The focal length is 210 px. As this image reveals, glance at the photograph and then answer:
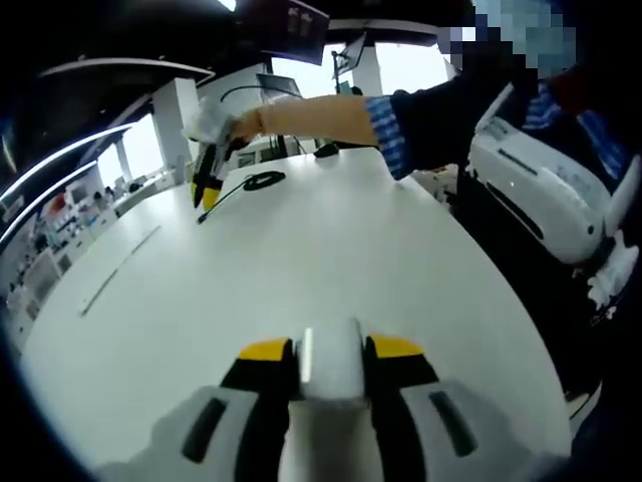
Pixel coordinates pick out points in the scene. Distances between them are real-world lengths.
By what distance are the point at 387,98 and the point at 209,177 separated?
343 millimetres

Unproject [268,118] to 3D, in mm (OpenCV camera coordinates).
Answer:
(-105, -227, 339)

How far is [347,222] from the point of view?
0.263 meters

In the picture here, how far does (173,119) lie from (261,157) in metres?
2.978

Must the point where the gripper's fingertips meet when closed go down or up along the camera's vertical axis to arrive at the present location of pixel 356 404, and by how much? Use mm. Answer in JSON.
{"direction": "down", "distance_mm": 24}

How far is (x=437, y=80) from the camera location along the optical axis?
11.305 ft

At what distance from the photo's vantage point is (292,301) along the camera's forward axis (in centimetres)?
16.6

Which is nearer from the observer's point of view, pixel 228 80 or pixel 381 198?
pixel 381 198

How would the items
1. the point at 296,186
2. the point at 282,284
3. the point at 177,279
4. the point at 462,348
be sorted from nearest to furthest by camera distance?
the point at 462,348, the point at 282,284, the point at 177,279, the point at 296,186

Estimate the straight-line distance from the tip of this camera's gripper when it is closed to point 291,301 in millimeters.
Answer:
49

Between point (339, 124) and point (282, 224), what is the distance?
0.204m

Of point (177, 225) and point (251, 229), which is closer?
point (251, 229)

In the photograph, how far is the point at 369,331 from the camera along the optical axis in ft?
0.433

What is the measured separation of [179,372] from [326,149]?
70.1 cm

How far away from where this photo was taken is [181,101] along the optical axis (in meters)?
2.851

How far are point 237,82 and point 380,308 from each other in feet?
17.950

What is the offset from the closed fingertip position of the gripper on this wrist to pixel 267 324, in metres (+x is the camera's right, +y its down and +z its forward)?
(-0.041, 0.014, 0.025)

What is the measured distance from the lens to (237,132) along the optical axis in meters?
0.325

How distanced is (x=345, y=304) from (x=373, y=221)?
13.0 centimetres

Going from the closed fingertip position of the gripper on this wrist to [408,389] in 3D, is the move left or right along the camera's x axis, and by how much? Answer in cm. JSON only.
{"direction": "right", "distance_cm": 3.3}

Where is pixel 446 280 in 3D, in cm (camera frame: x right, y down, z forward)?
(10.3, 3.4, 15.6)

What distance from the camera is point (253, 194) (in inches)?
16.98

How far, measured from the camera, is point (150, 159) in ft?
12.215

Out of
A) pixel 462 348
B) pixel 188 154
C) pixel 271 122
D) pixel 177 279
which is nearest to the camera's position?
pixel 462 348

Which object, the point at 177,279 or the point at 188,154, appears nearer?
the point at 177,279

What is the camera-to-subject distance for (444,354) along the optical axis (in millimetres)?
104

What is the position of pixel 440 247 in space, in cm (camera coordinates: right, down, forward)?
(11.9, 0.7, 19.3)
